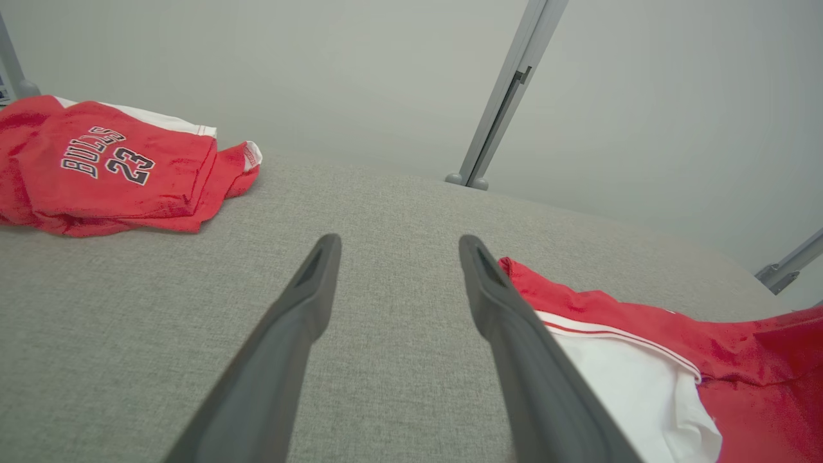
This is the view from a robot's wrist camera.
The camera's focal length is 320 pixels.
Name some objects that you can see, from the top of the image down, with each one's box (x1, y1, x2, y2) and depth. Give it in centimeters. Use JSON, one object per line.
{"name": "red and white garment", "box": [0, 96, 262, 237], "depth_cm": 24.0}
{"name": "red and white garment", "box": [499, 258, 823, 463], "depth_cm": 23.9}

